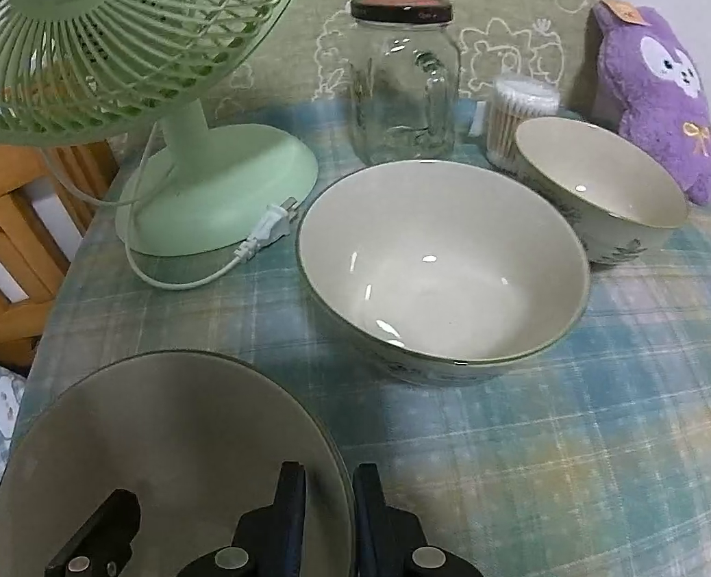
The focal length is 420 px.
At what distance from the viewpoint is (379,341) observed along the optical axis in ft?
0.450

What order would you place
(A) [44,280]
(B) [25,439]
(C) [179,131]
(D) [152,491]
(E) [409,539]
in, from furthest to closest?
(A) [44,280] → (C) [179,131] → (D) [152,491] → (B) [25,439] → (E) [409,539]

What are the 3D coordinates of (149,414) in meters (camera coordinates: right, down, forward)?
(-0.073, 0.042, 0.132)

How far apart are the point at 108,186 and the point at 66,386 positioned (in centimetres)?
27.0

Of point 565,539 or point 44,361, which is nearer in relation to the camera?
point 565,539

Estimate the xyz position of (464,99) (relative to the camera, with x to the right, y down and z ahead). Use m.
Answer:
(0.118, -0.209, 0.418)

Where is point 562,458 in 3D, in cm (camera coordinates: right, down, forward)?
(10.1, 7.6, 17.3)

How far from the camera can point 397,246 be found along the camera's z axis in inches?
8.36

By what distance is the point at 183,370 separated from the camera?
0.128 metres

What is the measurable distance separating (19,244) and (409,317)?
517 millimetres

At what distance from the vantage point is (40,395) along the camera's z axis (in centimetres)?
20.2

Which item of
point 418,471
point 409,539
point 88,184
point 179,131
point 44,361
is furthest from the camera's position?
point 88,184

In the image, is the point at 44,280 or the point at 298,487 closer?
the point at 298,487

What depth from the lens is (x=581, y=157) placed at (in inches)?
10.45

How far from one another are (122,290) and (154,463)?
0.162 meters

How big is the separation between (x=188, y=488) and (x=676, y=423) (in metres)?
0.251

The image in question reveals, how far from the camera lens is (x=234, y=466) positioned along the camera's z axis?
0.131 meters

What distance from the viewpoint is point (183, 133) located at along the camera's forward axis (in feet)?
0.907

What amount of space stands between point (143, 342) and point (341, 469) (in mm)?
178

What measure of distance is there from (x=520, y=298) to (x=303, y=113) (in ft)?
0.986

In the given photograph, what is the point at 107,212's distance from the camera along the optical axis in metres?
0.325

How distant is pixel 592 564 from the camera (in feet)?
0.447

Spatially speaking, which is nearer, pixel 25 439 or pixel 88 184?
pixel 25 439
